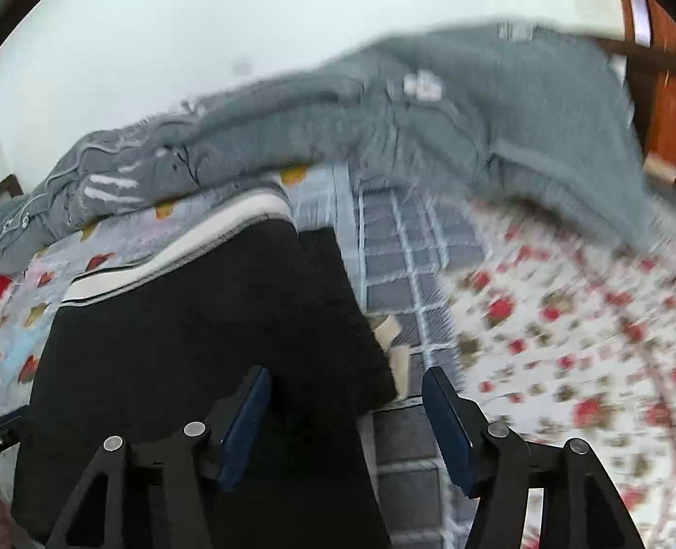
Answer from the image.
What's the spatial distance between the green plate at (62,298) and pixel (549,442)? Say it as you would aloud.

no green plate in view

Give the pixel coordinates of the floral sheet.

(581,328)

